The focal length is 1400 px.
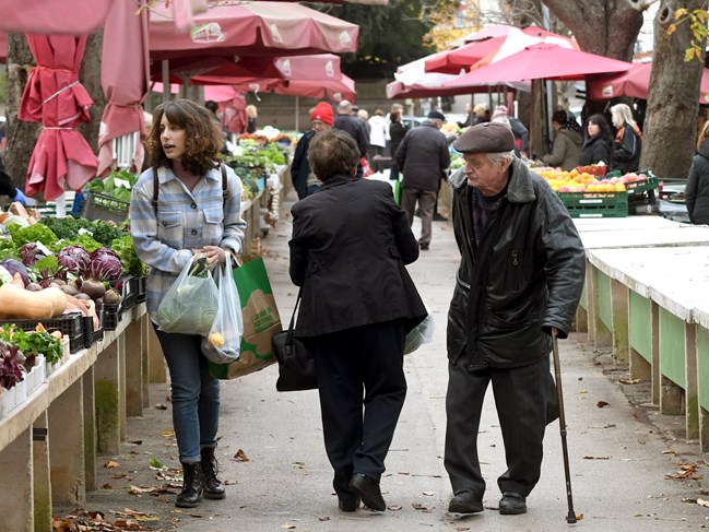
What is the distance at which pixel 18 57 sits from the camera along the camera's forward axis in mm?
13777

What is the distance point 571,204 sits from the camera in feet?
46.9

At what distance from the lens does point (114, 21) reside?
10.4 metres

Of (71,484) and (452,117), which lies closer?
(71,484)

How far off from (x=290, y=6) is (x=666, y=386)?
29.4ft

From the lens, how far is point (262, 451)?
809 cm

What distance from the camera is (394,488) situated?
23.5ft

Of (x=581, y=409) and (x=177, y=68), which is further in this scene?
(x=177, y=68)

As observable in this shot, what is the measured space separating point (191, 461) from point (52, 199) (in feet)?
14.0

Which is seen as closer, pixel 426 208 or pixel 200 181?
pixel 200 181

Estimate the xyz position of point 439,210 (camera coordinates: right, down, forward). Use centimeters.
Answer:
(166, -109, 2724)

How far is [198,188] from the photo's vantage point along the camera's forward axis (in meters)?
6.71

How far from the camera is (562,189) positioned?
47.0 feet

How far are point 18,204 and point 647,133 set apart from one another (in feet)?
32.3

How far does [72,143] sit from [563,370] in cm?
407

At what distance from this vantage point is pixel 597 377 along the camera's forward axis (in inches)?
408

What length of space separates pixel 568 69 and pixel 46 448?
14.3m

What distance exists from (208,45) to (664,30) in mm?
5924

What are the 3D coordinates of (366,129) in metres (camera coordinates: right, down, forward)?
(0.22, -2.53, 25.91)

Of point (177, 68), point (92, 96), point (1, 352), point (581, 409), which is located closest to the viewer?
point (1, 352)

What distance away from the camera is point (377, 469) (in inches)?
257

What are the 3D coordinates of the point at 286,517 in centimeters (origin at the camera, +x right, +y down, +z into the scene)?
(-32, 118, 659)

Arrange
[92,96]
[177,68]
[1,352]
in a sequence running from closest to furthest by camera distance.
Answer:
[1,352]
[92,96]
[177,68]
